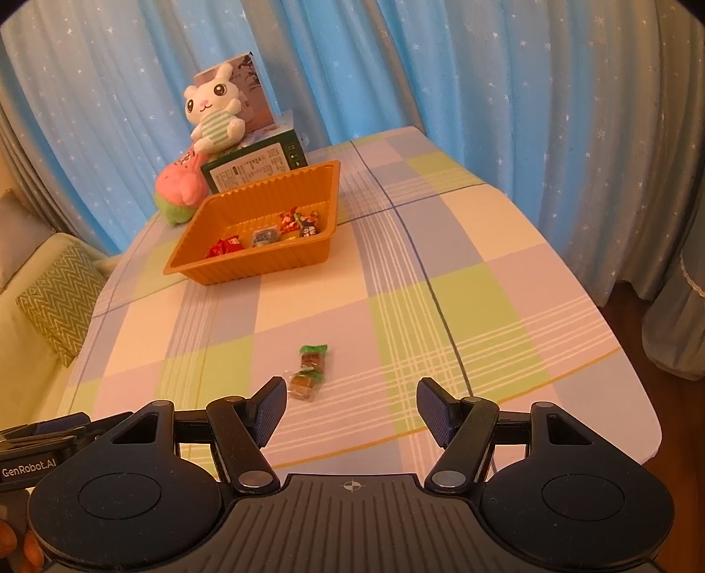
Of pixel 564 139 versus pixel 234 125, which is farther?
pixel 564 139

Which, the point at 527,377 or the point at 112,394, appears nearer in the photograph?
the point at 527,377

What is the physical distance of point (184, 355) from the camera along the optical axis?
1.311 feet

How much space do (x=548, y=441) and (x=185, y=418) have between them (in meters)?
0.097

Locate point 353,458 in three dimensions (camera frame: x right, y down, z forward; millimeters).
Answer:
(2, 131, 261)

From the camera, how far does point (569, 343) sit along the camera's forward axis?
0.271 metres

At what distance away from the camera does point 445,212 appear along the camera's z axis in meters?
0.461

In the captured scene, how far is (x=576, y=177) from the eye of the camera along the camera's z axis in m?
0.832

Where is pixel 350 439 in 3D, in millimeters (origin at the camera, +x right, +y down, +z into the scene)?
(-1, 118, 274)

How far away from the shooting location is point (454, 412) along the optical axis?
0.309 feet

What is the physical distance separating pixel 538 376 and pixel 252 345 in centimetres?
31.2

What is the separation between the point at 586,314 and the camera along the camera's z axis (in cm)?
28.4

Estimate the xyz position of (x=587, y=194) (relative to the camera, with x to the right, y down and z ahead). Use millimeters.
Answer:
(790, -370, 856)

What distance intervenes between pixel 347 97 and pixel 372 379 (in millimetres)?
823

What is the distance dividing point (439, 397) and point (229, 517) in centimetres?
7.7

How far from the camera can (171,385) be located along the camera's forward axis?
1.212 feet

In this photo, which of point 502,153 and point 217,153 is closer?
point 217,153

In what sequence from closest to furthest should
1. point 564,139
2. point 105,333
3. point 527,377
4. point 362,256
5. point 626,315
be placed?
point 527,377
point 362,256
point 105,333
point 564,139
point 626,315

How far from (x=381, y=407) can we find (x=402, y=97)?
75.5 centimetres

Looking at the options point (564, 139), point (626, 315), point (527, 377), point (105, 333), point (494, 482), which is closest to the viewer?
point (494, 482)

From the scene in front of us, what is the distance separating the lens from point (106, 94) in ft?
2.393

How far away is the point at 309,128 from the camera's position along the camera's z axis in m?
0.784
